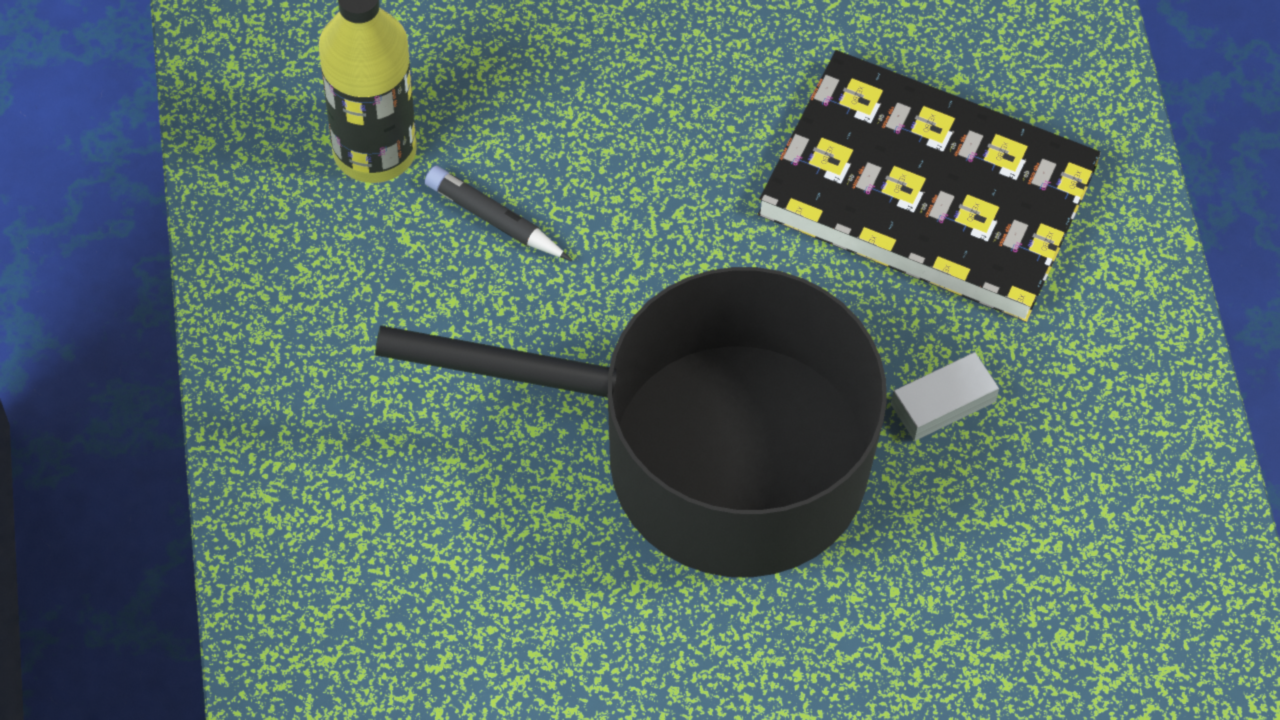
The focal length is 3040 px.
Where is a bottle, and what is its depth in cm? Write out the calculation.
Location: (368, 92)
Edges: (325, 94), (411, 86)
Size in the image = sqrt((411 - 325)^2 + (94 - 86)^2) = 86 px
Real size: about 6.5 cm
Depth = focal length * real size / size in the image = 3040 * 6.5 / 86 = 229.8 cm
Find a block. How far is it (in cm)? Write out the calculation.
Location: (944, 396)
Edges: (900, 417), (989, 374)
Size in the image = sqrt((989 - 900)^2 + (417 - 374)^2) = 99 px
Real size: about 7.6 cm
Depth = focal length * real size / size in the image = 3040 * 7.6 / 99 = 233.4 cm
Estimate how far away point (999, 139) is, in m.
2.384
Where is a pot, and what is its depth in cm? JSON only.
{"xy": [720, 414], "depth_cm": 228.8}
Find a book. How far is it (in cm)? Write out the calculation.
Location: (929, 184)
Edges: (795, 130), (1064, 237)
Size in the image = sqrt((1064 - 795)^2 + (237 - 130)^2) = 289 px
Real size: about 22.6 cm
Depth = focal length * real size / size in the image = 3040 * 22.6 / 289 = 237.7 cm
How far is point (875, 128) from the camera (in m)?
2.387
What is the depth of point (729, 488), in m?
2.259
